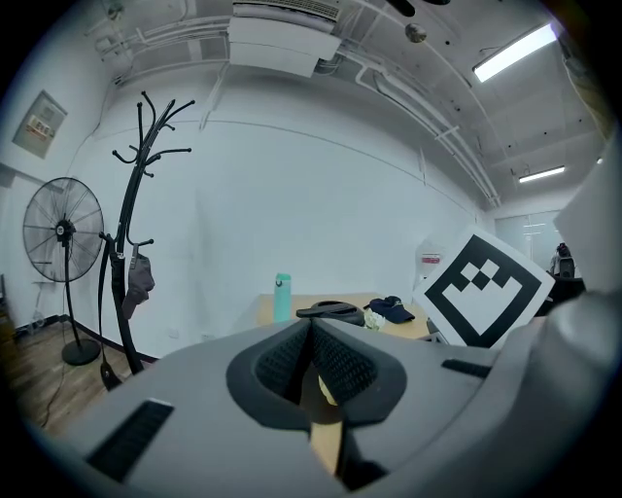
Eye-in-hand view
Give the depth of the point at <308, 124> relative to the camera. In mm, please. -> 1242 millimeters.
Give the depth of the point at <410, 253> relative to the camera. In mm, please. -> 1590 millimeters.
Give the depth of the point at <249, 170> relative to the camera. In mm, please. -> 1061 millimeters.
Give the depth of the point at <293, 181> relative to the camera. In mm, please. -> 1172 millimeters.
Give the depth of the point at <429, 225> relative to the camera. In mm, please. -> 1774 millimeters.
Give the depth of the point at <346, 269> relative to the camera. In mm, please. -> 1283 millimeters.
